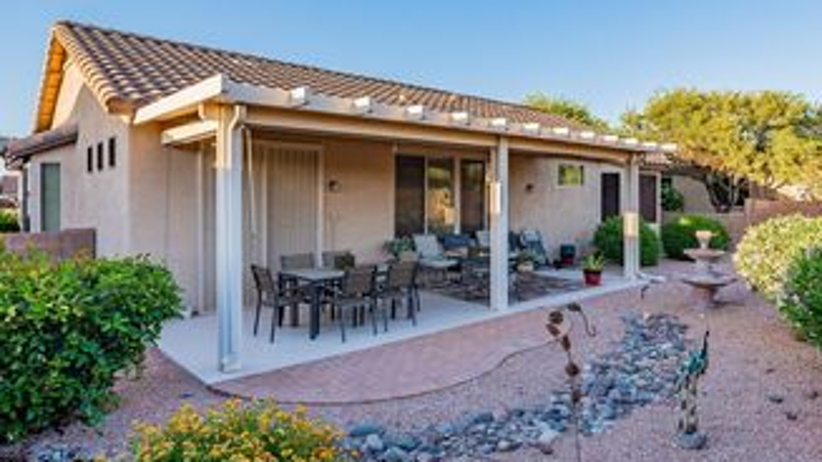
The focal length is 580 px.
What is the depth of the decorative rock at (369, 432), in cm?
459.6
